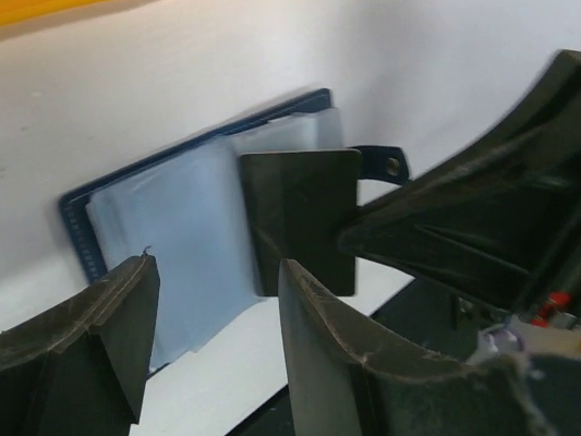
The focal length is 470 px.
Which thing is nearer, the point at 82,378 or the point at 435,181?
the point at 82,378

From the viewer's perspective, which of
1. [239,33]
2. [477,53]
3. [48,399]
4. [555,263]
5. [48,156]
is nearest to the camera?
[48,399]

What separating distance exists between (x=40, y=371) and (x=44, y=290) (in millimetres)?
143

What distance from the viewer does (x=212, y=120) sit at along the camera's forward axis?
8.88 inches

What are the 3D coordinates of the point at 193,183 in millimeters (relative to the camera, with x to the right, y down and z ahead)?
(-45, -16, 211)

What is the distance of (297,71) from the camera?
0.846 feet

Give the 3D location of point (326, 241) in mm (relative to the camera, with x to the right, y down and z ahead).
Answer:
(16, 11, 230)

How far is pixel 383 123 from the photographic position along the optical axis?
32.1 centimetres

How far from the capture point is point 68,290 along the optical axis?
0.193 metres

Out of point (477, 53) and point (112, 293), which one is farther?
point (477, 53)

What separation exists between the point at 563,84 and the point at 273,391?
0.226 m

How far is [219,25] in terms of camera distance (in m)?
0.218

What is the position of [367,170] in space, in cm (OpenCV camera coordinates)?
(4.2, -2.7, 27.4)

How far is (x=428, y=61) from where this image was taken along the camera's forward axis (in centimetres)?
34.1

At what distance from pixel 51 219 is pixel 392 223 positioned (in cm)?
14.5

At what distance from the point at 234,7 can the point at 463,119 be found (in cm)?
23.5

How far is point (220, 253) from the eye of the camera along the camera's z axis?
225 millimetres

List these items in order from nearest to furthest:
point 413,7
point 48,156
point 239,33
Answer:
1. point 48,156
2. point 239,33
3. point 413,7

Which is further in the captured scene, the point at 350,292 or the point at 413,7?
the point at 413,7

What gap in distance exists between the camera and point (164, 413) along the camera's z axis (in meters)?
0.245

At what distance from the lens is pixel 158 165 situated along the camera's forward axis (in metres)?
0.204

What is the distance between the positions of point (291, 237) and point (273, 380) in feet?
0.387

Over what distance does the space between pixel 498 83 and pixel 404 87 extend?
134 mm
